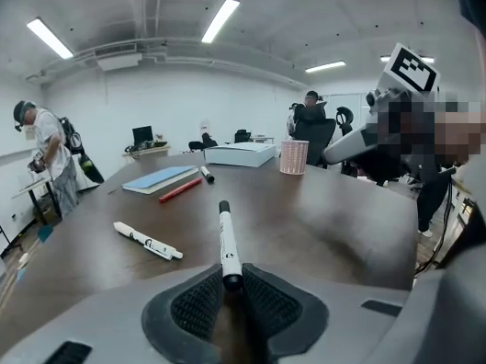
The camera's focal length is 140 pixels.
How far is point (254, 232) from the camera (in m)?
0.180
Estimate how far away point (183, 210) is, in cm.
23.8
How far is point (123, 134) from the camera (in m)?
2.762
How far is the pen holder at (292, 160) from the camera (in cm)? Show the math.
True size ≈ 7.9 cm
Edges: (280, 156), (306, 158)
Apparent size = √((306 - 280)² + (158 - 156)²) = 26 px
Depth = focal length · true size / apparent size = 140 · 7.9 / 26 = 42.5 cm
